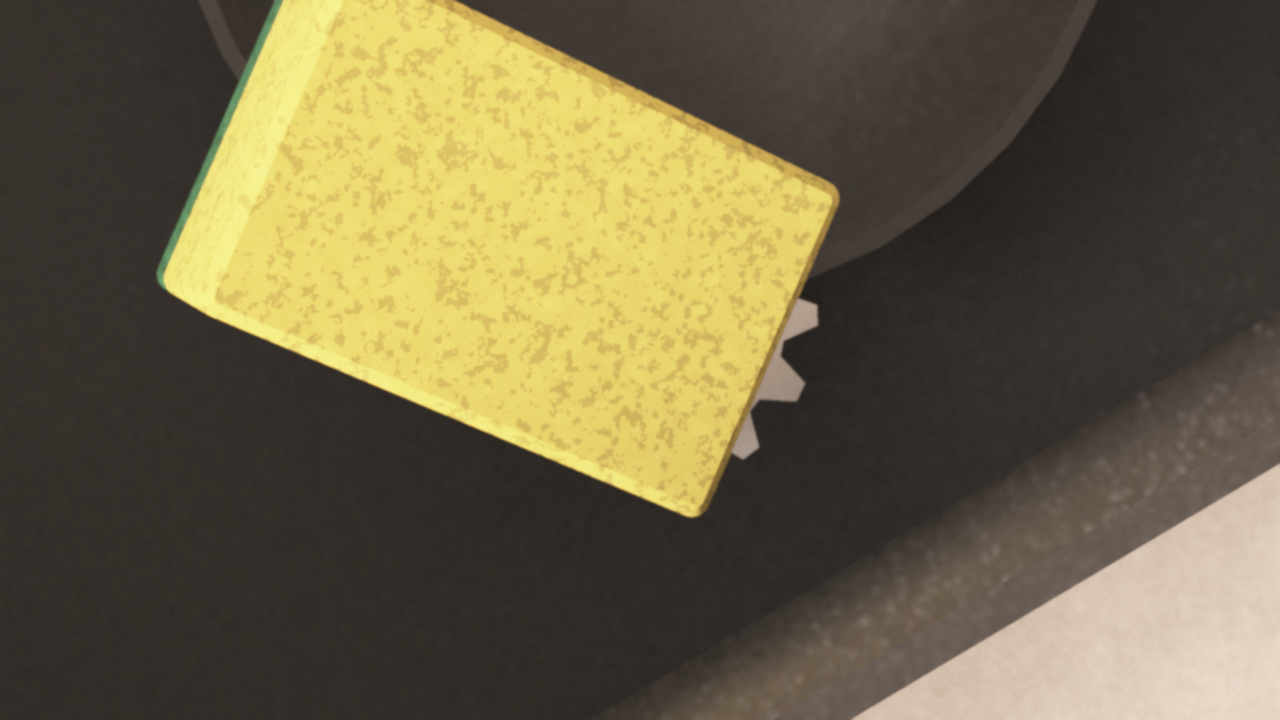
distance from camera to the sponge seen at 501,238?
401 mm

distance from camera to the surface at 260,5?
494 mm

distance from camera to the surface at 1215,390?
449 mm

distance from camera to the surface at 67,592?
529 mm

distance from camera to the surface at 748,137?
521 mm

distance from camera to the surface at 734,633?
529 mm

I'd like the distance from the camera to the surface at 4,230.
532 mm

